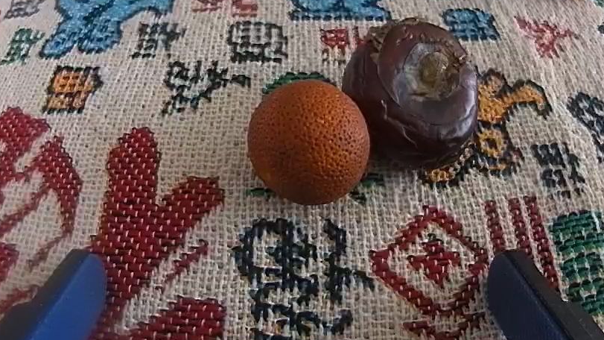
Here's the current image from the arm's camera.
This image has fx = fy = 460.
With the dark brown wrinkled round fruit at <420, 92> as reference, answer right or left: where is the rough-skinned orange tangerine in the image?
Answer: left
Is the width of the rough-skinned orange tangerine under 0.045 m? Reply YES or NO.
Answer: YES
